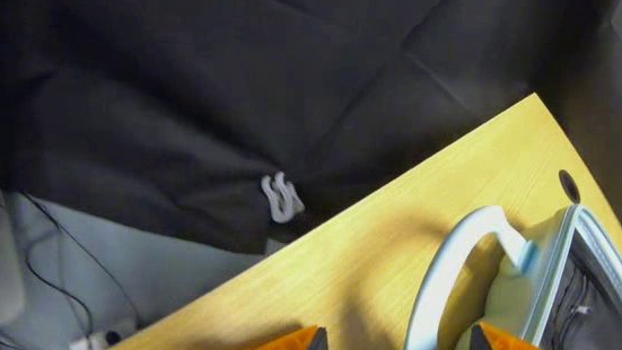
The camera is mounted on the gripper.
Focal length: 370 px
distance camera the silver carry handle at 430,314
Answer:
Somewhere near 0.123 m.
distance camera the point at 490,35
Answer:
Somewhere near 0.454 m.
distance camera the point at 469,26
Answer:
Somewhere near 0.464 m.
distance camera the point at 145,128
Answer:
Somewhere near 0.521 m.
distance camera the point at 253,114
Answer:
Somewhere near 0.581 m.
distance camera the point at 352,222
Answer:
Somewhere near 0.189 m.
